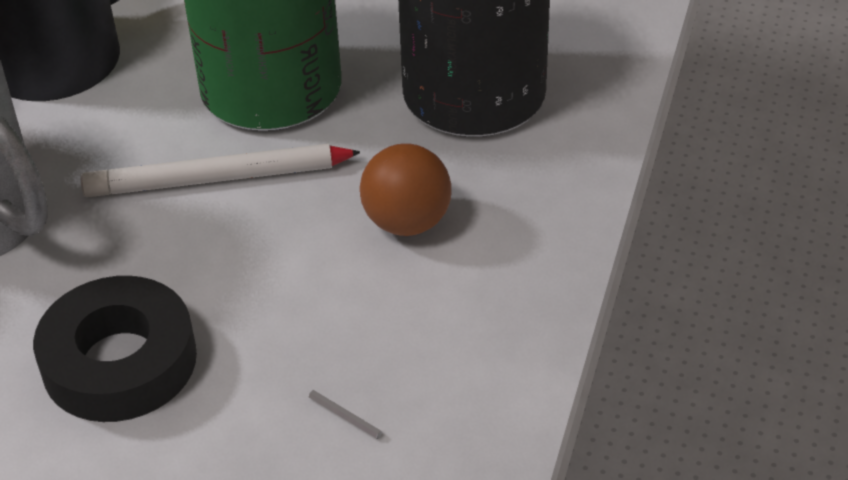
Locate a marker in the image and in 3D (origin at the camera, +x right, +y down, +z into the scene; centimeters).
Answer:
(213, 169), at (-10.2, -3.4, 72.3)

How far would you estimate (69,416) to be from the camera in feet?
2.072

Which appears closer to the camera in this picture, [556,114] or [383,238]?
[383,238]

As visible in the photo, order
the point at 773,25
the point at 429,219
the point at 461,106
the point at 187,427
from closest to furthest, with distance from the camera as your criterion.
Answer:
1. the point at 187,427
2. the point at 429,219
3. the point at 461,106
4. the point at 773,25

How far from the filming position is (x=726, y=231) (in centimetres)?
159.4

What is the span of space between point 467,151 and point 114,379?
0.219 m

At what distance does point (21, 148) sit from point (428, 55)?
19.9cm

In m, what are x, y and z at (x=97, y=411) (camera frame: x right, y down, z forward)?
(-0.137, 0.072, 0.624)

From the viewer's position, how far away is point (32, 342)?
66.1 centimetres

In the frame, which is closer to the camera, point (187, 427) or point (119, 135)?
point (187, 427)

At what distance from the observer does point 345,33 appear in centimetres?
81.2

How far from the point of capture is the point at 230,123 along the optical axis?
0.754m

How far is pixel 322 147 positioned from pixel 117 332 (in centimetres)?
13.9

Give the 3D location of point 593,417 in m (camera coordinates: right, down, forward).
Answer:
(0.162, 0.170, 1.424)

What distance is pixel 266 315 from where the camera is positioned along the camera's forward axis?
66.9 cm

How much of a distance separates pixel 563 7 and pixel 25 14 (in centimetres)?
28.8

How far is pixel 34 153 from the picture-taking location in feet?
2.460

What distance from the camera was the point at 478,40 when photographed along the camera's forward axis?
701 mm
